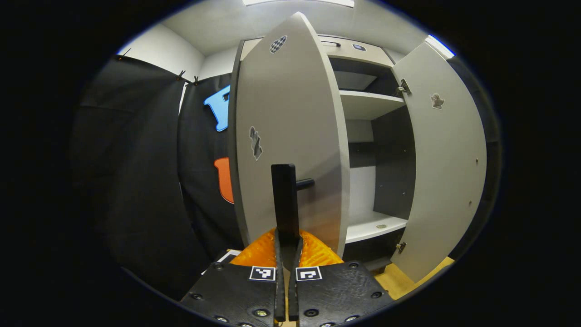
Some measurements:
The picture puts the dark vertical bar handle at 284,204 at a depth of 11.7 cm.
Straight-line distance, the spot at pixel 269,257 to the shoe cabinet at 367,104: 47.1 cm.
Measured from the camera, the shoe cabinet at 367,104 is 36.0 cm away.
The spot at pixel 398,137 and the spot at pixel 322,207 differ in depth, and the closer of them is the spot at pixel 322,207.
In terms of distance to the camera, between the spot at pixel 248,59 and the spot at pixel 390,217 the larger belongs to the spot at pixel 390,217.
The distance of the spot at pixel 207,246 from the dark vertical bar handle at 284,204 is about 107.6 cm.
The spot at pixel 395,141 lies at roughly 40.2 cm from the camera.
